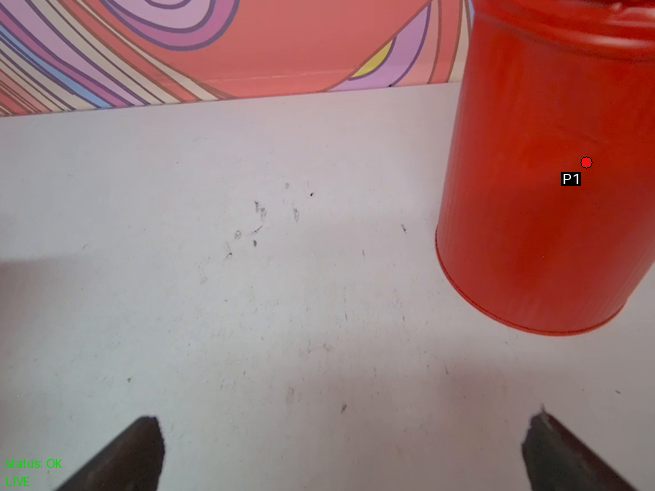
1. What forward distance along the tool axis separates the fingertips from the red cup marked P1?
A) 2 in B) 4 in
A) 2 in
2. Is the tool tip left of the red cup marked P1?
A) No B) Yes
B) Yes
